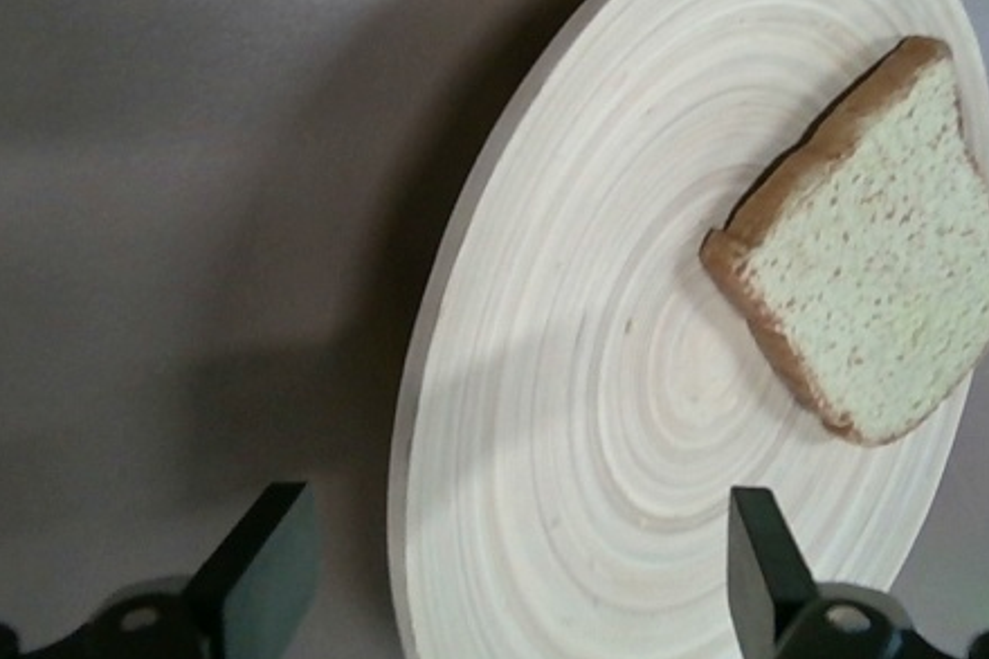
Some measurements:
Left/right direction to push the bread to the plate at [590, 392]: left.
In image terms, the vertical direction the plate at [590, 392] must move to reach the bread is up.
